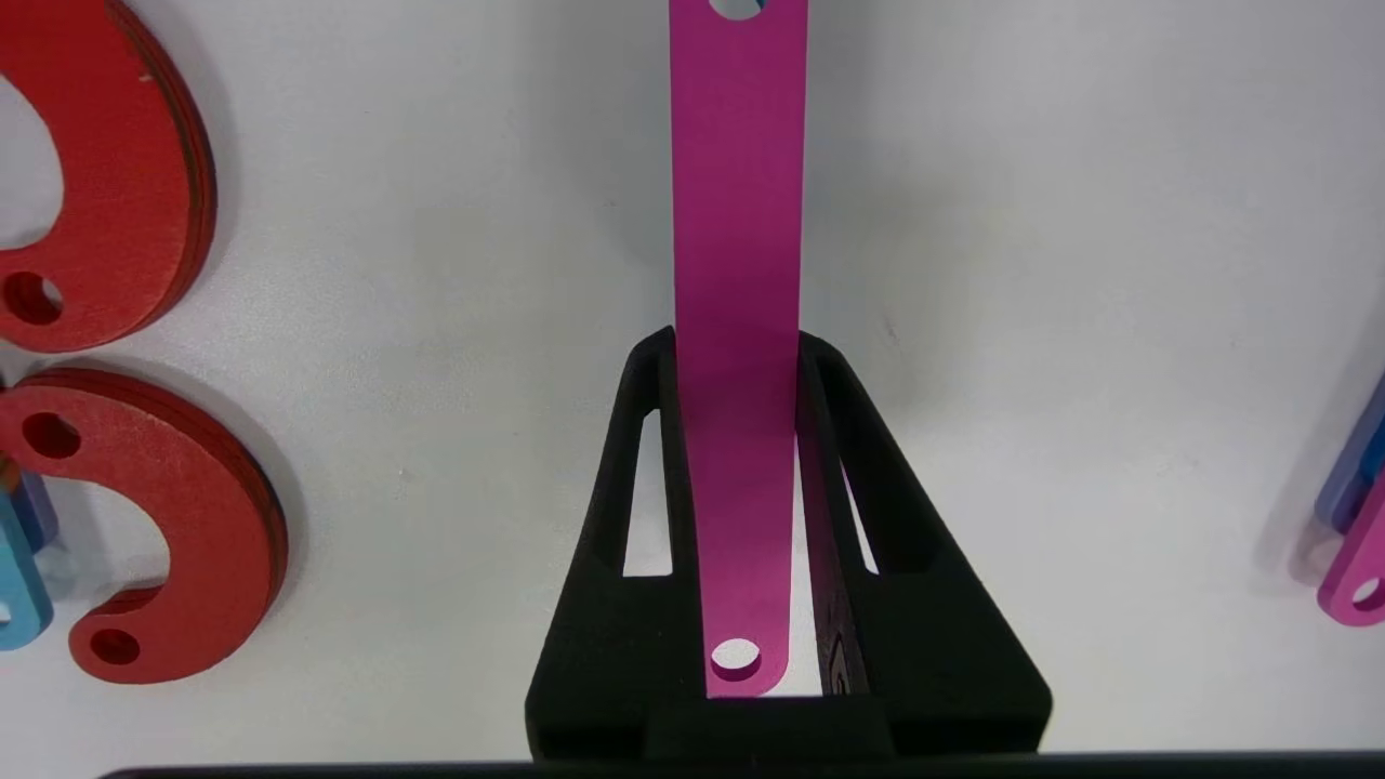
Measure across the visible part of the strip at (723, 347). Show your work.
Physical span ~ 1.9 cm
Endpoints: (677, 347), (796, 347)
Span in the image = 796 - 677 = 119 px
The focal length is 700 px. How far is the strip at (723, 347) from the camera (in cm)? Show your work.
Depth = focal length * physical span / span in the image = 700 * 1.9 / 119 = 11.2 cm
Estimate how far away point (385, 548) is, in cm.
15.3
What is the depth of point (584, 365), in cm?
14.1
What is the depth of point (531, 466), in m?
0.148
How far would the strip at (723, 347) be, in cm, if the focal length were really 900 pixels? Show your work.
Depth = focal length * physical span / span in the image = 900 * 1.9 / 119 = 14.4 cm
